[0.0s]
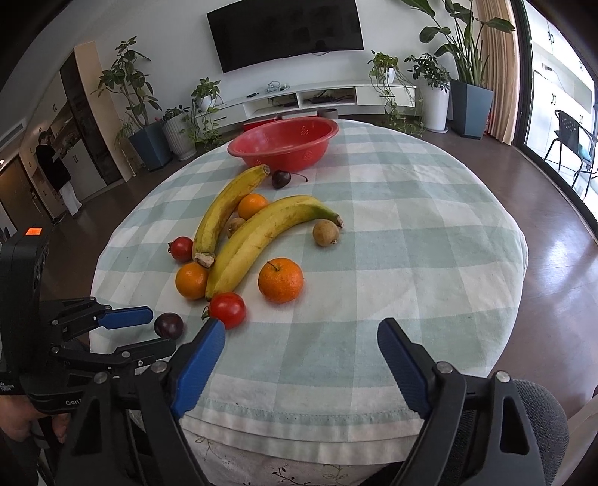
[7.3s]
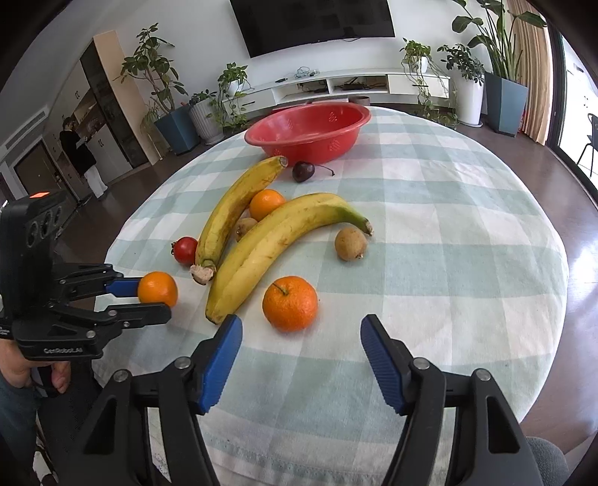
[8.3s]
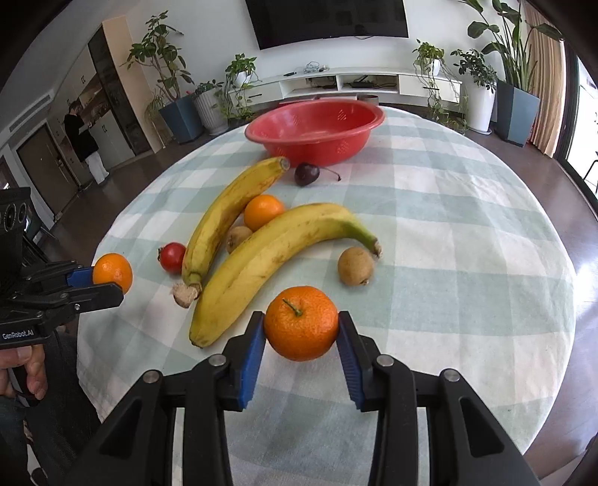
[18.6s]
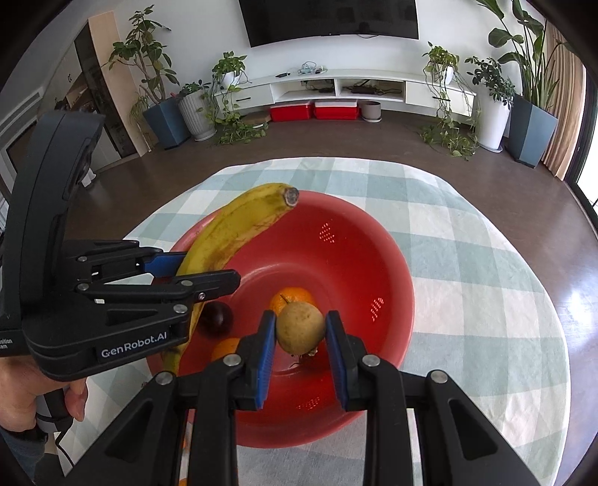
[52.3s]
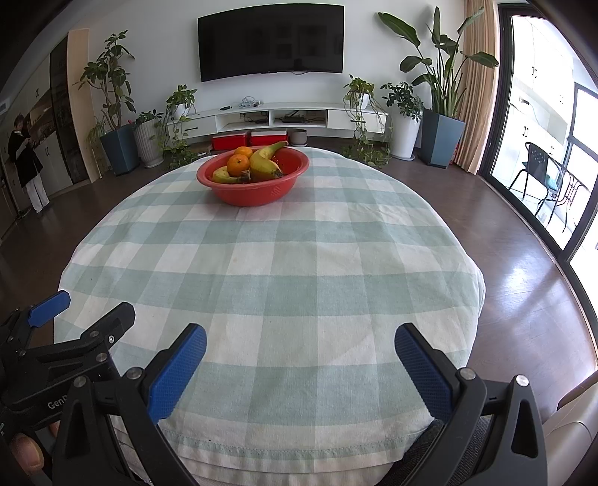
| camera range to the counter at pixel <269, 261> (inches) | 10.4 |
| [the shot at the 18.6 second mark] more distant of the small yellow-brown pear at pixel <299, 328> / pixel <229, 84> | pixel <229, 84> |
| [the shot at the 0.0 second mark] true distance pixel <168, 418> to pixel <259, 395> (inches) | 4.3 |
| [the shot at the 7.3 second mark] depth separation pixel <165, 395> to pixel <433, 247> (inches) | 4.8 |
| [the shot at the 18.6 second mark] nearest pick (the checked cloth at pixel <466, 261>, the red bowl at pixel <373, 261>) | red bowl |
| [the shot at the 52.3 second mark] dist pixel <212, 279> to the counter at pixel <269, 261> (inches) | 2.7 |
